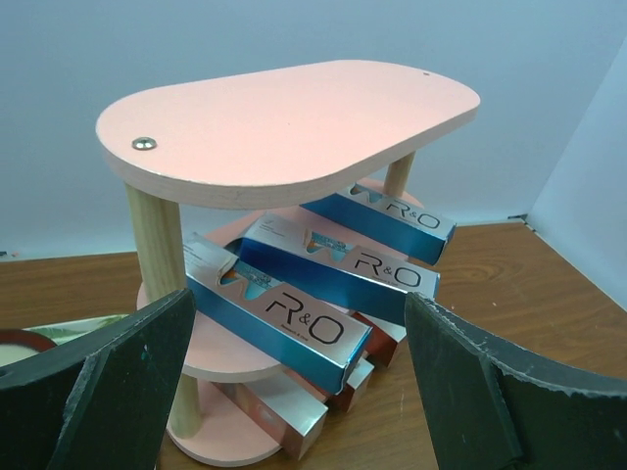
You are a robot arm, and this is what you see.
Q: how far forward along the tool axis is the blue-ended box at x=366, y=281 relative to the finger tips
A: 4.6 inches
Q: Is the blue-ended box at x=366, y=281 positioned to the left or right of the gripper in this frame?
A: right
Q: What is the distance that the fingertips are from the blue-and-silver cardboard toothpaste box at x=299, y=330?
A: 5.8 inches
